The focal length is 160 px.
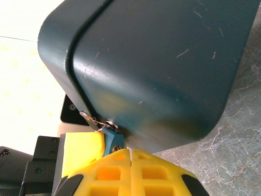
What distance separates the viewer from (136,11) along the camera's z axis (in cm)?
6.5

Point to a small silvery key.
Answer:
(85,117)

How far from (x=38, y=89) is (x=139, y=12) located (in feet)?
2.571

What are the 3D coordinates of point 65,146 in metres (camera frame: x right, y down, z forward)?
(-0.051, 0.038, 0.121)

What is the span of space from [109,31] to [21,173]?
223mm

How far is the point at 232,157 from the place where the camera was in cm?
13.8

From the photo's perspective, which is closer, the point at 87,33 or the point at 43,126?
the point at 87,33

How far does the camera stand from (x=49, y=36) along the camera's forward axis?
0.064 metres

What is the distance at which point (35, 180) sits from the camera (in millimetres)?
149

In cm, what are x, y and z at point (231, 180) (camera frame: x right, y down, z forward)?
(8.6, 7.2, 13.7)

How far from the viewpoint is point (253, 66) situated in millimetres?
127

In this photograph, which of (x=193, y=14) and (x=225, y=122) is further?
(x=225, y=122)

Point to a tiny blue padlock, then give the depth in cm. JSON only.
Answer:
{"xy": [111, 139], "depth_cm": 11.5}

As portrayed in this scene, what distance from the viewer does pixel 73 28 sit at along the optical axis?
0.063m

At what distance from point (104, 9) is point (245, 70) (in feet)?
0.418

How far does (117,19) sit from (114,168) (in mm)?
64

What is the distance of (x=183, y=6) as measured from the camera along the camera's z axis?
0.209 ft

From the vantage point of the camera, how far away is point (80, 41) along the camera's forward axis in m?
0.062

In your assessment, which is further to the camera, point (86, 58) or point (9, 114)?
point (9, 114)

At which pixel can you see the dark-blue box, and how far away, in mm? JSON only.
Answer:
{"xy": [155, 69], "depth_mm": 56}
